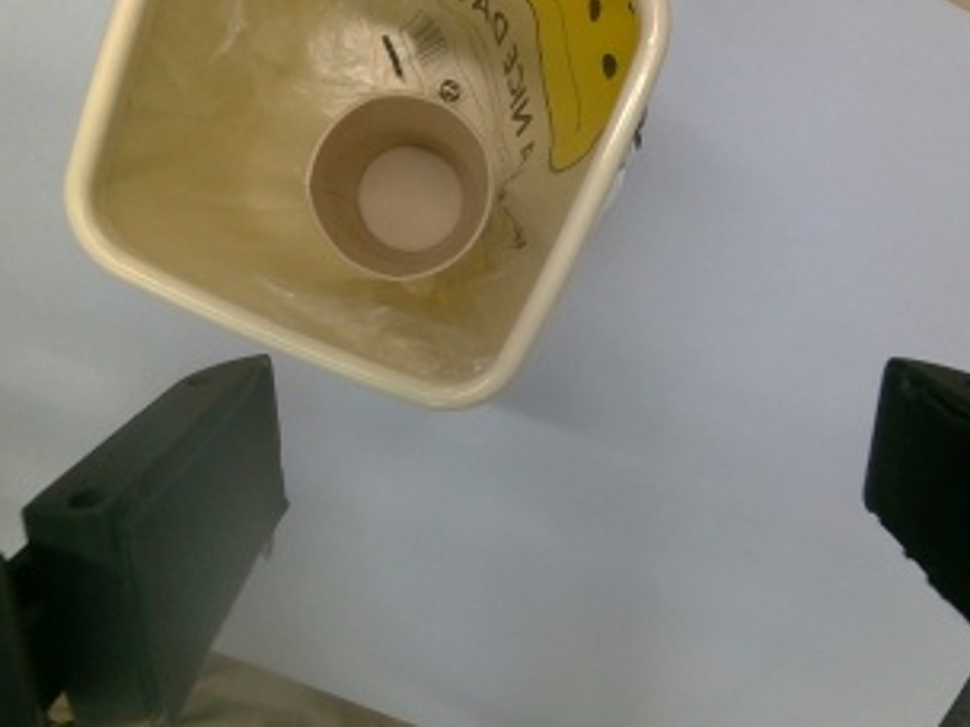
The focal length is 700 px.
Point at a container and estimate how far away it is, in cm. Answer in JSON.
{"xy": [250, 49], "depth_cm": 28.5}
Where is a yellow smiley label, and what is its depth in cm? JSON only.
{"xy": [563, 17], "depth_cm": 25.0}
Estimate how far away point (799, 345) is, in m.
0.383
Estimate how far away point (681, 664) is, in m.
0.421
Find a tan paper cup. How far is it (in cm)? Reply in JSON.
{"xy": [400, 167], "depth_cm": 34.8}
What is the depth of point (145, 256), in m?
0.229
